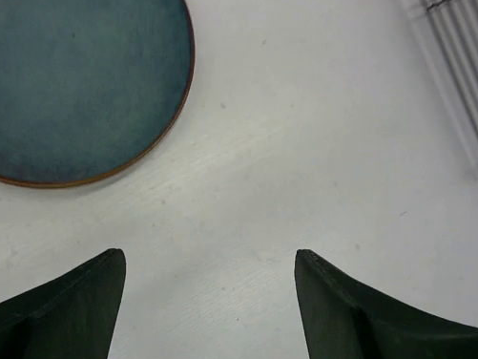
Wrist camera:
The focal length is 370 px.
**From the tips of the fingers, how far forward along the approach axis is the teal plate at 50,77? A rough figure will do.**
17 cm

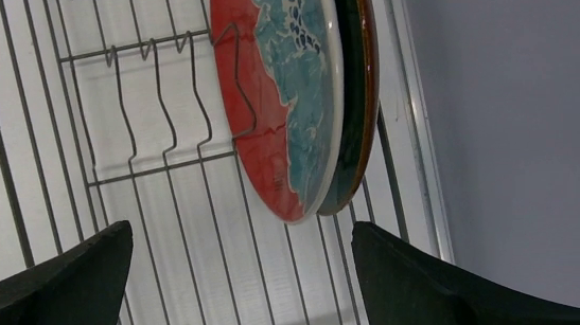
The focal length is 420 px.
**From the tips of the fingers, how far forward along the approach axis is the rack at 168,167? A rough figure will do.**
17 cm

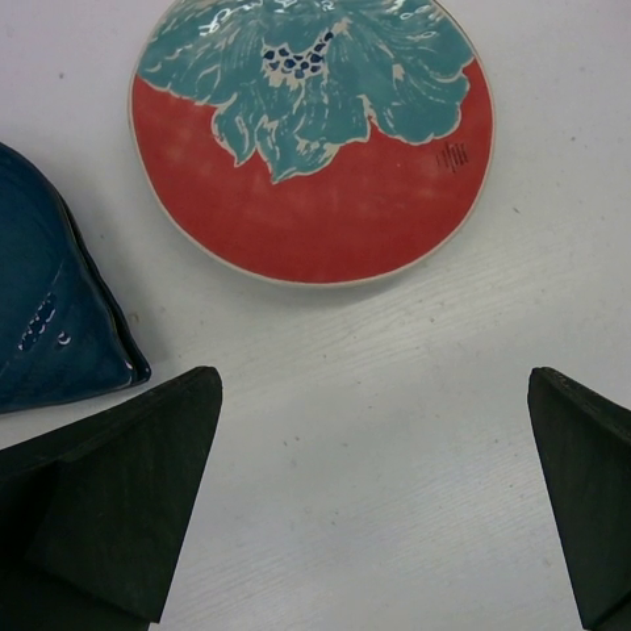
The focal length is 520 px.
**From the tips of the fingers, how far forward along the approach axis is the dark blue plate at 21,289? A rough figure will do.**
11 cm

